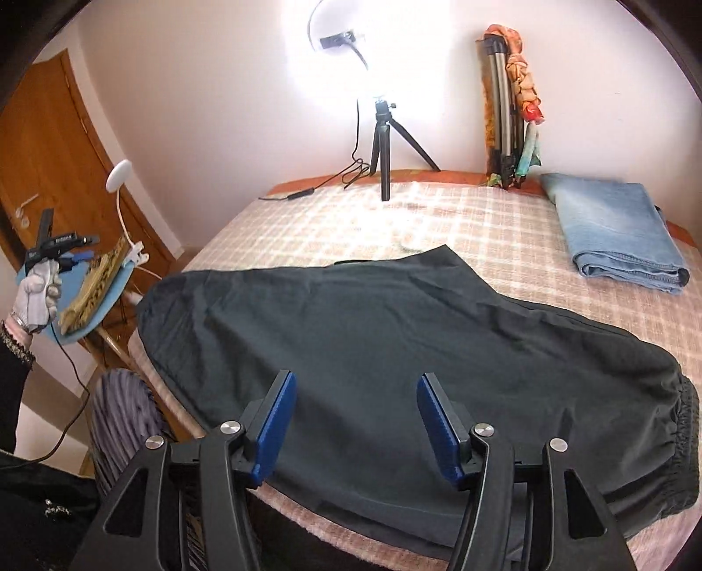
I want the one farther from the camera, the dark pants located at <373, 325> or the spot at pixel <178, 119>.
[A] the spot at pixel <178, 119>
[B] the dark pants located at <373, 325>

A

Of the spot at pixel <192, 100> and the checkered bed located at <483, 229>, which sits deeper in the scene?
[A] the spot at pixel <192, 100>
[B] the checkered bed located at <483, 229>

A

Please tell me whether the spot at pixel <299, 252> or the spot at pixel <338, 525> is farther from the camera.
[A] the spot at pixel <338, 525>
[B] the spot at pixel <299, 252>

B

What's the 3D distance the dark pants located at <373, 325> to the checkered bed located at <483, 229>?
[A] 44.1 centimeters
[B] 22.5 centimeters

B

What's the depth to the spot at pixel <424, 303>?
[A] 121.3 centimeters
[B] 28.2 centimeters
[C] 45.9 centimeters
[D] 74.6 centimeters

B

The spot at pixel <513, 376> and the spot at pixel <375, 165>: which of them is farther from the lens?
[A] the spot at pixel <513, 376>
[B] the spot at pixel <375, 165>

B

